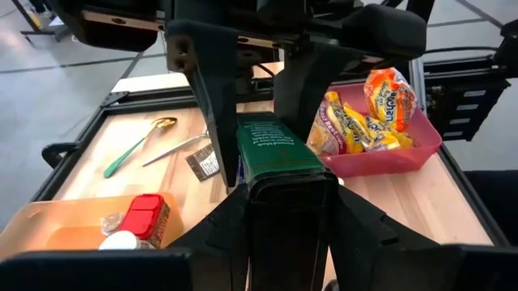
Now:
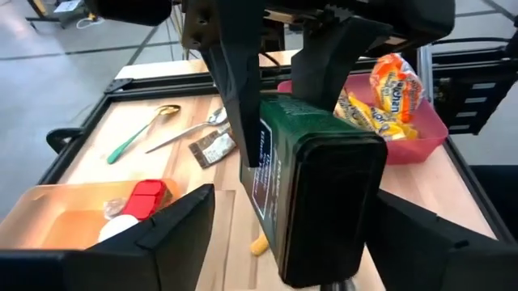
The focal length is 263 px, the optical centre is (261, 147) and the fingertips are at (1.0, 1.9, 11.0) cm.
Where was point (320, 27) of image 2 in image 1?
[297, 51]
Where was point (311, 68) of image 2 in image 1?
[289, 89]
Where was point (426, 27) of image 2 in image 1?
[397, 50]
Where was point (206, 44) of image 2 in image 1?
[189, 69]
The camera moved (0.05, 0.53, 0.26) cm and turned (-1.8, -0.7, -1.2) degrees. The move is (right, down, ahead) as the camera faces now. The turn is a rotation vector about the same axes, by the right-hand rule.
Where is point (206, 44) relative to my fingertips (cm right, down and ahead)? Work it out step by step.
In image 1: (189, 69)
Lens distortion: too large to triangulate
Depth by eye ≈ 13.5 cm
Right of the camera = (x − centre x) × depth ÷ focal length = (206 − 261) × 13.5 ÷ 263 = -2.8 cm
Down from the camera = (y − centre y) × depth ÷ focal length = (44 − 147) × 13.5 ÷ 263 = -5.3 cm
Offset = (right, down, depth) − fingertips = (-2.8, -5.3, 13.5) − (1.0, 1.9, 11.0) = (-3.8, -7.2, 2.5) cm
Between the fingers? no
